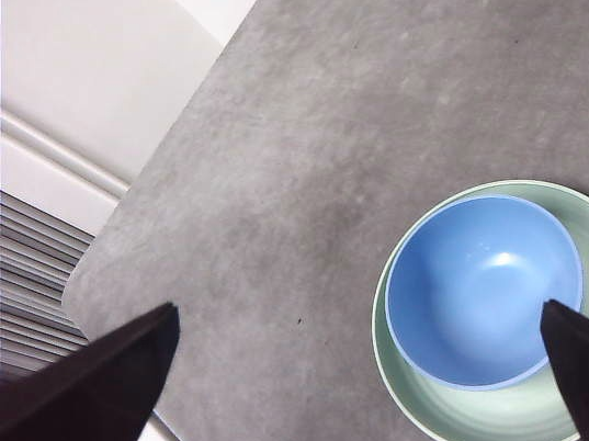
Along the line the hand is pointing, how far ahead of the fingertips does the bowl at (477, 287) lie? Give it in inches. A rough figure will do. 9 inches
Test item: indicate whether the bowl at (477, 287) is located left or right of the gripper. Right
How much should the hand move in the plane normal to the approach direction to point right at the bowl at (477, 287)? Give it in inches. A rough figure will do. 4 inches right, then 5 inches down
